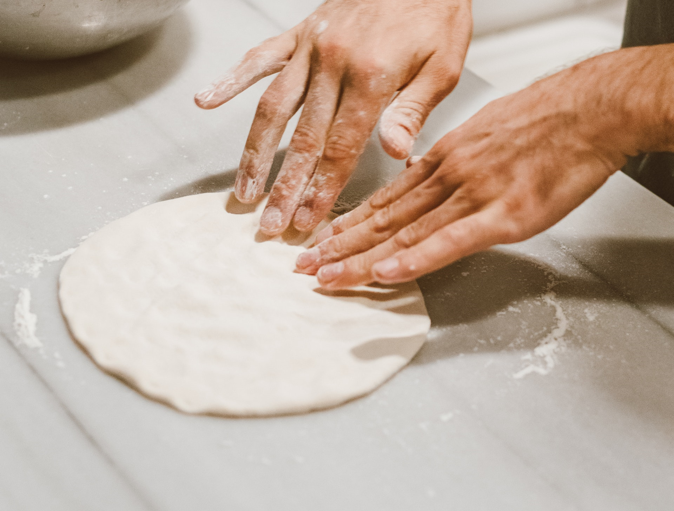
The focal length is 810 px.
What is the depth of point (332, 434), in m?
0.491
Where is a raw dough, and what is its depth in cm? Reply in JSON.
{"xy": [229, 314], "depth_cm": 52.6}
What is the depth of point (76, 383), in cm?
49.3
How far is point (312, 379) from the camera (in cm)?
50.2
